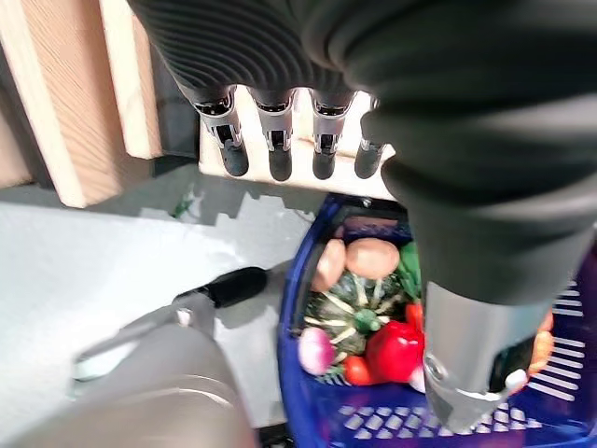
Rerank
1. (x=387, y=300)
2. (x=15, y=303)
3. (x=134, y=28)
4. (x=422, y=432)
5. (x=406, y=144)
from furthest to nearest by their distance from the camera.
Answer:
(x=15, y=303) → (x=387, y=300) → (x=422, y=432) → (x=134, y=28) → (x=406, y=144)

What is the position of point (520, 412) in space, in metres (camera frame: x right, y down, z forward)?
(0.310, 0.244, 0.419)

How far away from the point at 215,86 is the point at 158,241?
24.07 inches

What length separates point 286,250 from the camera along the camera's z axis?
0.669m

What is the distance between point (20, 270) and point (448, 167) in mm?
810

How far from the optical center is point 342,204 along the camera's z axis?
324 millimetres

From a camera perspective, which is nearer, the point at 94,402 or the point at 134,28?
the point at 94,402

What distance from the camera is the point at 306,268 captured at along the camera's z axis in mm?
324

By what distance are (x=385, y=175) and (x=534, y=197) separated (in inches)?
1.12

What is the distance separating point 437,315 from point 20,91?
25.3cm

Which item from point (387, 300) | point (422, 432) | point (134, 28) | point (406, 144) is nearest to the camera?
point (406, 144)

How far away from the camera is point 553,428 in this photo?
387 millimetres

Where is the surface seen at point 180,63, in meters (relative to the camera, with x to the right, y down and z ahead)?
(-0.033, -0.047, 0.077)

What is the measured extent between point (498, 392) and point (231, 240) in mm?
618

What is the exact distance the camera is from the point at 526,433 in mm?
383

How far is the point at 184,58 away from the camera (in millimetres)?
75

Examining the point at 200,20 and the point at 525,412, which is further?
the point at 525,412

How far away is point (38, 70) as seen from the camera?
0.166m

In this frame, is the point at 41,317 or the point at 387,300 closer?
the point at 387,300

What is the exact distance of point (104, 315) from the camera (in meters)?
0.618

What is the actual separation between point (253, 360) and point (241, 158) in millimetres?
613

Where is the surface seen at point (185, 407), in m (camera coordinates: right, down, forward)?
(-0.060, 0.083, 0.148)

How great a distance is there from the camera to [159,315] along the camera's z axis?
341 mm
